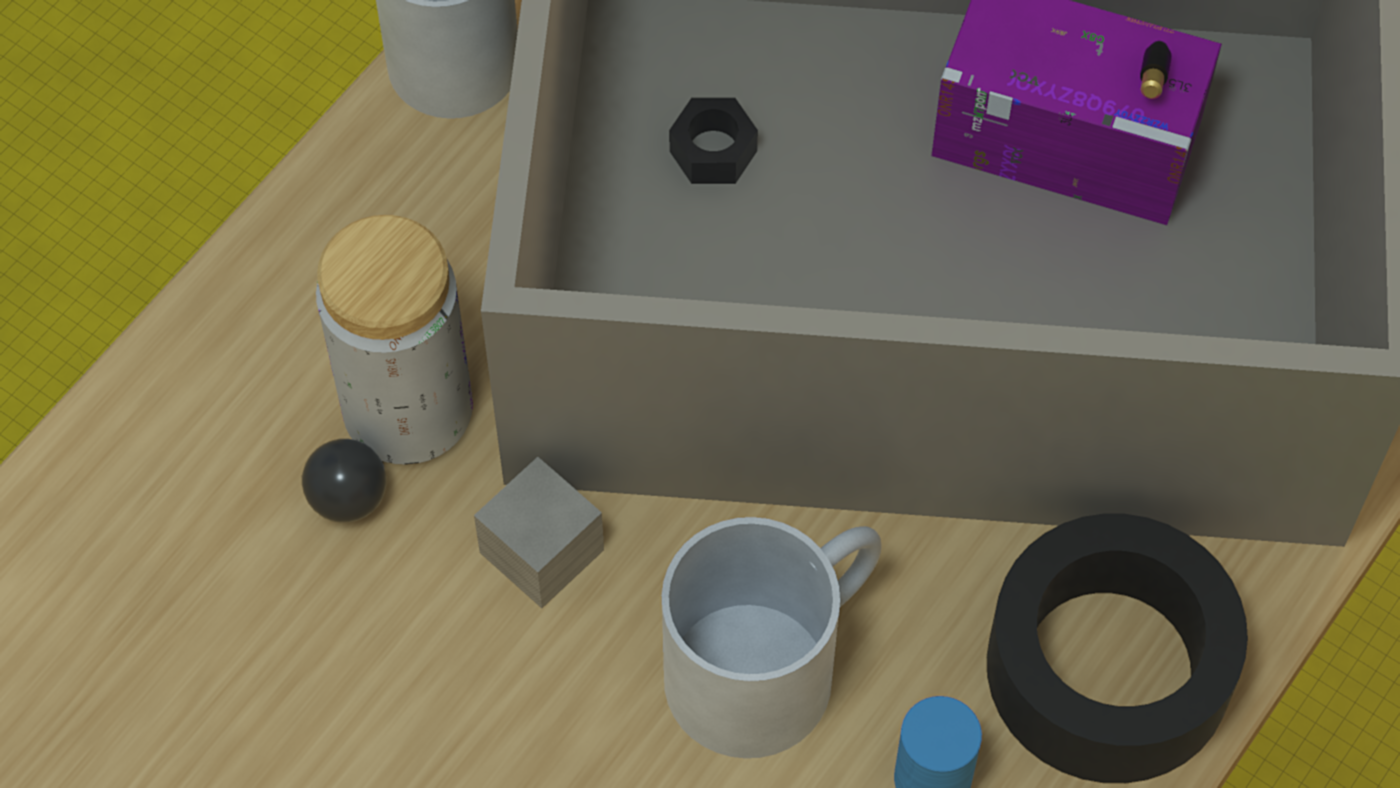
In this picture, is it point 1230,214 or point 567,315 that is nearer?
point 567,315

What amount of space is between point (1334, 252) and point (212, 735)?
0.574 metres

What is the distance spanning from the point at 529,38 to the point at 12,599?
35.9cm

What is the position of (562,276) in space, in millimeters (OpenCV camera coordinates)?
(-68, -58, 1500)

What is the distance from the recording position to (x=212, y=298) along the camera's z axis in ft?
4.913

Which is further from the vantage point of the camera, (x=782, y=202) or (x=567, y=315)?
(x=782, y=202)

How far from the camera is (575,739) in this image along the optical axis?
1.390 meters

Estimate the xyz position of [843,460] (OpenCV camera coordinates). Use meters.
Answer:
(0.066, 0.031, 1.398)

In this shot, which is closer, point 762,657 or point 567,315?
point 567,315

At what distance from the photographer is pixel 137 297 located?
2566 mm

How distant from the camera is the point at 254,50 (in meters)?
2.683

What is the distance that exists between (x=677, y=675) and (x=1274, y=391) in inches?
11.36

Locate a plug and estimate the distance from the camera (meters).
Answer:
(1155, 69), 1.448 meters

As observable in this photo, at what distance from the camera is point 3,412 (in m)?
2.515

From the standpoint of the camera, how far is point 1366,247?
4.469ft

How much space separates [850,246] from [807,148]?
6.1cm

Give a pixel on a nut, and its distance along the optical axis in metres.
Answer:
[713,120], 1.531 metres

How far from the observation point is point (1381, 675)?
7.896 ft

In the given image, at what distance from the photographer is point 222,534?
4.718ft
